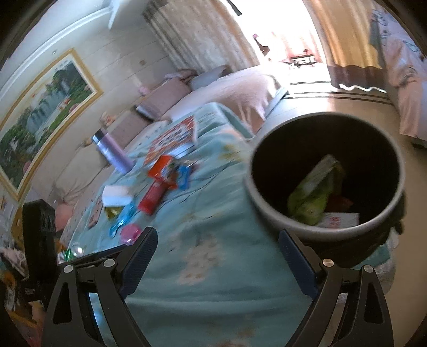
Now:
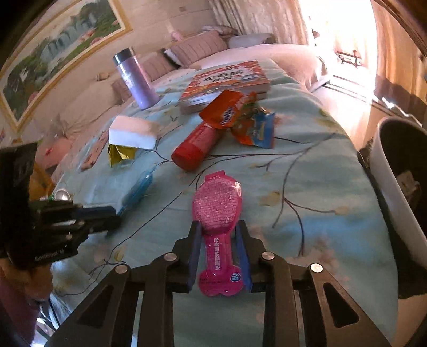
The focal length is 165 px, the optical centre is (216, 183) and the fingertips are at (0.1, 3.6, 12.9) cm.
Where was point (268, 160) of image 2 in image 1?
[186, 196]
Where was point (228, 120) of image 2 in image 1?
[164, 177]
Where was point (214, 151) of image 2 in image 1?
[163, 198]
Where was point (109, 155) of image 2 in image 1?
[106, 213]
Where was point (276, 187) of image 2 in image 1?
[189, 211]
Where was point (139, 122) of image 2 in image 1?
[120, 188]
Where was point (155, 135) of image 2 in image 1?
[132, 195]
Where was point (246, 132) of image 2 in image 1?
[175, 181]
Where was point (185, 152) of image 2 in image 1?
[144, 204]
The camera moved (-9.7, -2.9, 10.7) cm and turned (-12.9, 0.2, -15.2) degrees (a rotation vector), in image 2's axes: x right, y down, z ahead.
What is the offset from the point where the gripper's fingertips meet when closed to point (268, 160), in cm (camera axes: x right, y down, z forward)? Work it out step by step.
Match in image 1: (186, 196)
Lens distortion: small
Corrected for the turn = (186, 196) rotated by (12.9, -0.2, 15.2) degrees = (188, 151)
Disparity in x = 188 - 268 = -80 px
Pixels from centre = 188 - 216 = -28 px
Depth = (focal length * move right - pixels from centre * move ahead) / disparity = (165 * (-9.7) - (-28) * 10.7) / (-80) = (-1600.5 - (-299.6)) / (-80) = -1300.9 / (-80) = 16.3 cm
Right of the camera: about 5.3 cm
Down from the camera: about -2.4 cm
From the fingertips = (right, down, depth) - fingertips = (5.3, -2.4, 16.3) - (0.1, 3.6, 12.9) = (5.2, -6.0, 3.4) cm
Would closing now pinch that exact spot? no
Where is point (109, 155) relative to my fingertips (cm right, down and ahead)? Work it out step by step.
Match in image 1: (106, 213)
Lens distortion: too large to triangulate
Estimated depth: about 23.6 cm
Right of the camera: about -18.4 cm
Down from the camera: about -4.9 cm
From the fingertips = (right, down, depth) - fingertips = (-18.4, -4.9, 23.6) - (0.1, 3.6, 12.9) = (-18.5, -8.5, 10.7) cm
Would closing now pinch that exact spot? no
